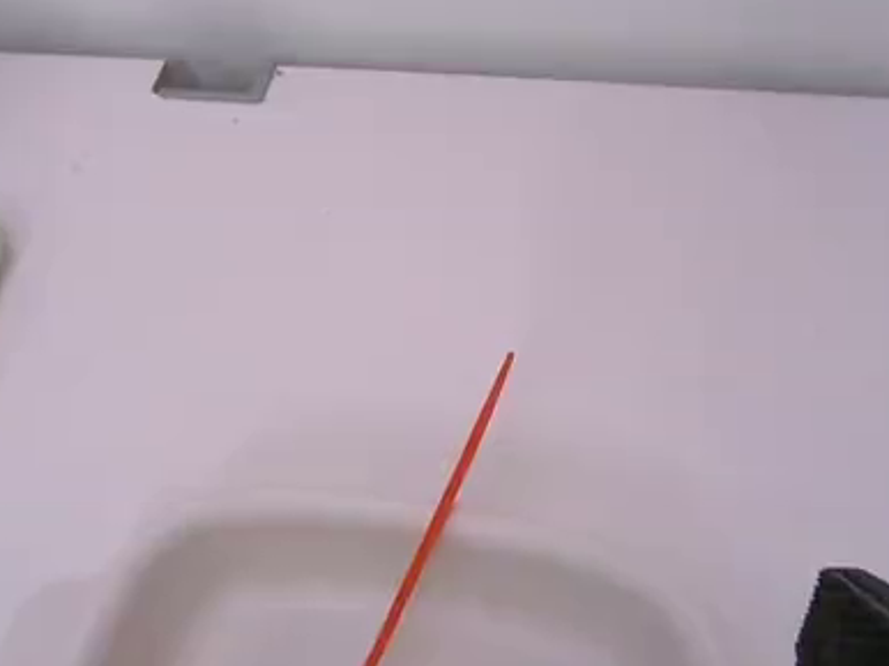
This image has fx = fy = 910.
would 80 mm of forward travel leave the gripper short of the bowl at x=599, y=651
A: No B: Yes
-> B
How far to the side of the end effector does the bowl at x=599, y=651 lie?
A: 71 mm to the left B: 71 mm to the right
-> B
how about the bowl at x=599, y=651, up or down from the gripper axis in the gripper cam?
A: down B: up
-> A
